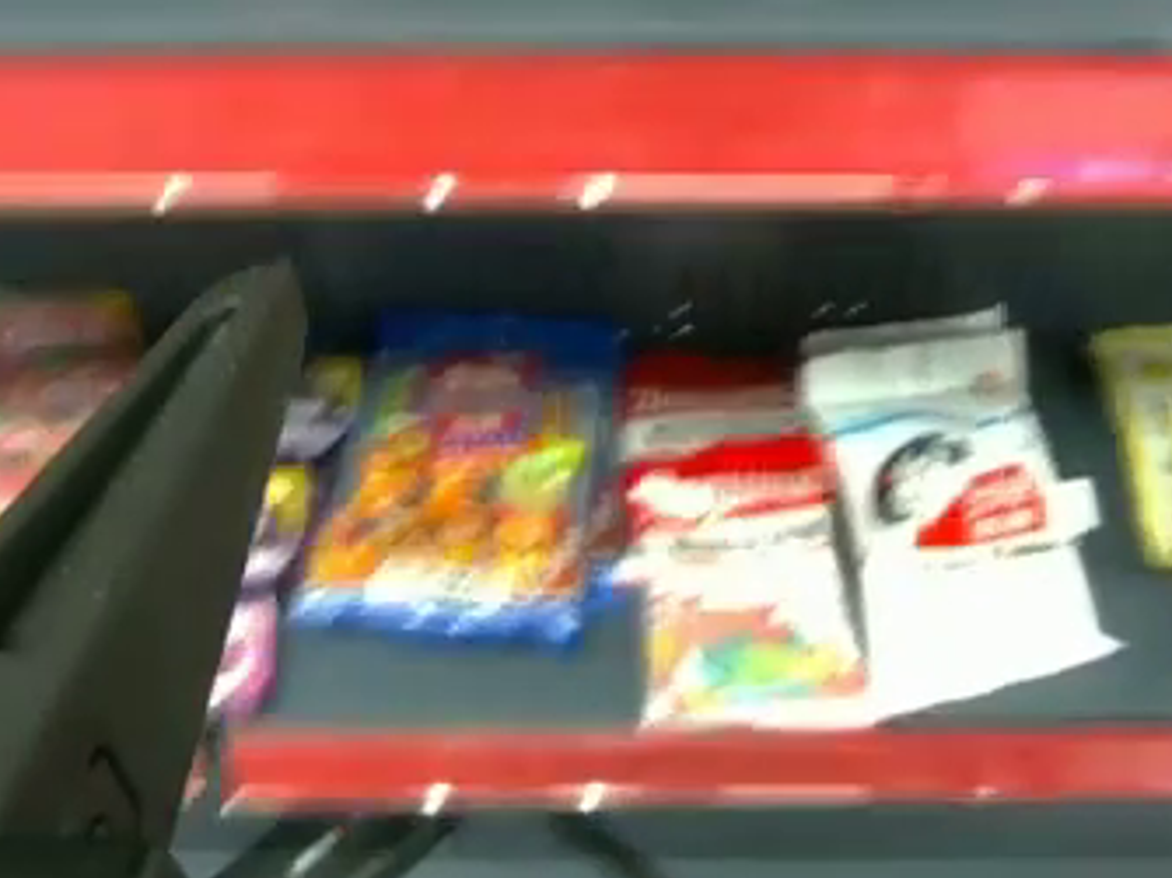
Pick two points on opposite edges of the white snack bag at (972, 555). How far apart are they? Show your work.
Actual size ≈ 21.1 cm
Edge pixels: (923, 341), (1003, 685)
Size in pixels = √((1003 − 923)² + (685 − 341)²) = 353 px
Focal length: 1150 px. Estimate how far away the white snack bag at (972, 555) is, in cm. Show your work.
Distance from the camera = focal length × actual size / size in pixels = 1150 × 21.1 / 353 = 68.7 cm
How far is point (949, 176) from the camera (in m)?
0.323
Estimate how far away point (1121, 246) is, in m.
0.757
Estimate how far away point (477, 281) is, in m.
0.768
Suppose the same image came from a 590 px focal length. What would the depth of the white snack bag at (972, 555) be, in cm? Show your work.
Distance from the camera = focal length × actual size / size in pixels = 590 × 21.1 / 353 = 35.3 cm
